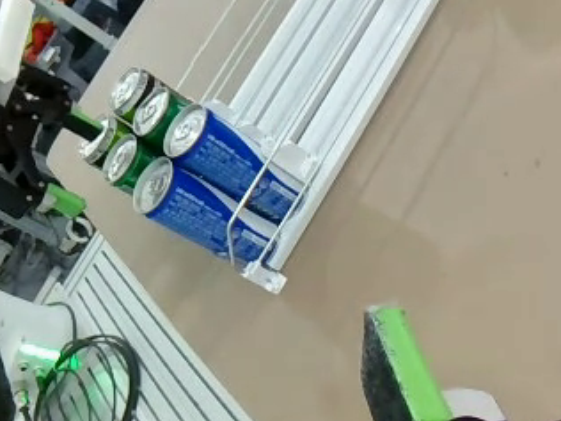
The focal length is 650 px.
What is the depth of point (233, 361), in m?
0.585
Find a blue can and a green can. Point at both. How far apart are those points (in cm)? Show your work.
Blue can: pixel (169, 194), depth ≈ 52.1 cm
Green can: pixel (130, 157), depth ≈ 56.8 cm
Gap across the image ≈ 4.9 cm
Depth gap = 56.8 - 52.1 = 4.7 cm
Distance = sqrt(gap across the image^2 + depth gap^2) = sqrt(4.9^2 + 4.7^2) = 6.8 cm
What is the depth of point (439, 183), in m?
0.508
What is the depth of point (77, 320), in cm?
120.6
